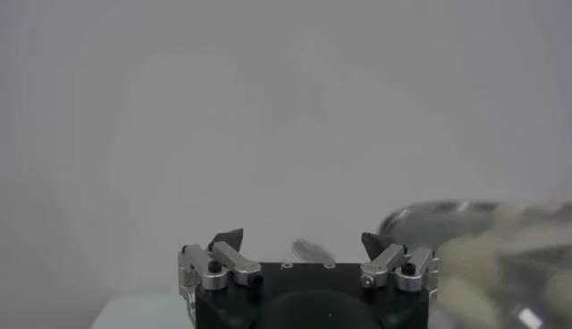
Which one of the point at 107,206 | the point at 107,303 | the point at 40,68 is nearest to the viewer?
the point at 40,68

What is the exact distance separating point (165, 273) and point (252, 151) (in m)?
0.294

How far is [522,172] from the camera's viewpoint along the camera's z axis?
633 mm

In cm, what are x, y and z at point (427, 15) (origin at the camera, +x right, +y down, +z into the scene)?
(24.6, -26.3, 51.2)

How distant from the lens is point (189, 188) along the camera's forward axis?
1.762ft

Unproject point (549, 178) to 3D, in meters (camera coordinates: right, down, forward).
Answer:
(0.583, 0.028, 0.648)

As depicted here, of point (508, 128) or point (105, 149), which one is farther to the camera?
point (508, 128)

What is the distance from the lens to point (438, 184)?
611 millimetres

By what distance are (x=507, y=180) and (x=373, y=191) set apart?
30.8 centimetres

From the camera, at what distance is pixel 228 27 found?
0.476 meters

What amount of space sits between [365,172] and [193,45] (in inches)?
15.16

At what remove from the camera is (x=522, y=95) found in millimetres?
577

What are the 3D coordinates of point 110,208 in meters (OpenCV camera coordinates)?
(-0.318, 0.077, 0.523)

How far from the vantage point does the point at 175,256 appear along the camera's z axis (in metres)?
0.565

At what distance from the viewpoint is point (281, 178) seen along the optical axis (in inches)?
21.98

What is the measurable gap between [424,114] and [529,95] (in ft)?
0.735

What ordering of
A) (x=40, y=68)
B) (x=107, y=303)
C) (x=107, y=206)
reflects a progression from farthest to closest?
(x=107, y=303), (x=107, y=206), (x=40, y=68)

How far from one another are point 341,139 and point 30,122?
1.716 ft

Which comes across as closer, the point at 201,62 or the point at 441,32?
the point at 201,62

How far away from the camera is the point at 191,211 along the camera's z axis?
549 mm

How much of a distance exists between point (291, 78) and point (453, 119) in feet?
1.080

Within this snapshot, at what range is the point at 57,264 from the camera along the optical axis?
53.1 centimetres

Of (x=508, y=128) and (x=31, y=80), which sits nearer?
(x=31, y=80)
